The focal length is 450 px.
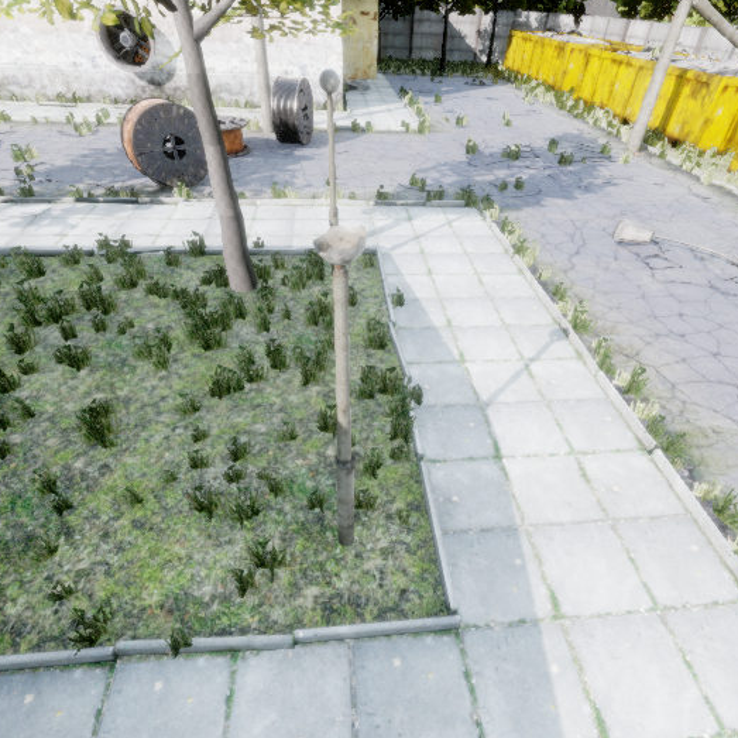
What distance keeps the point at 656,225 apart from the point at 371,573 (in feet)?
40.5

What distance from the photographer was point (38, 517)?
16.2 ft

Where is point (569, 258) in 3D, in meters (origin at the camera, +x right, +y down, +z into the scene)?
(4.63, -2.51, 10.36)

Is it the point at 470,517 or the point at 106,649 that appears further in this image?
the point at 470,517

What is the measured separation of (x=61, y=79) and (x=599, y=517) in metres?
27.0

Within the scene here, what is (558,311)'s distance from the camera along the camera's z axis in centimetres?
826

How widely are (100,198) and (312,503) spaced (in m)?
11.1

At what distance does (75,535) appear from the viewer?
15.7 feet

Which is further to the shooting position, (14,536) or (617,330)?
(617,330)

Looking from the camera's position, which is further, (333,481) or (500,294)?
(500,294)

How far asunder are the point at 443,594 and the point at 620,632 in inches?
65.6

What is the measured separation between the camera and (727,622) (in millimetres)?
4112

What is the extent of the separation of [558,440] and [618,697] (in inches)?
117

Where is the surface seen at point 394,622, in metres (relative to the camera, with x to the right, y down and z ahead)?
(0.23, 2.30, 3.97)

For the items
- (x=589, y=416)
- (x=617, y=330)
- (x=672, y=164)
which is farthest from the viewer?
(x=672, y=164)

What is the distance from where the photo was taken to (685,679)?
374cm

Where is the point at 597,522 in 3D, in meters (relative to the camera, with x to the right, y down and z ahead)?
(2.60, 1.76, 4.96)

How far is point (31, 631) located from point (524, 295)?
8.73 meters

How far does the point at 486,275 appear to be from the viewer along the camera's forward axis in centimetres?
959

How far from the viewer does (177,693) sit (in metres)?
3.66

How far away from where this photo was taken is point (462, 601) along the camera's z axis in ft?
14.0

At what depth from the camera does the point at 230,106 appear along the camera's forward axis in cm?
2207

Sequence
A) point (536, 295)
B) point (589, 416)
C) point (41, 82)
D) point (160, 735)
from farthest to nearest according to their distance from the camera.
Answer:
point (41, 82) > point (536, 295) > point (589, 416) > point (160, 735)
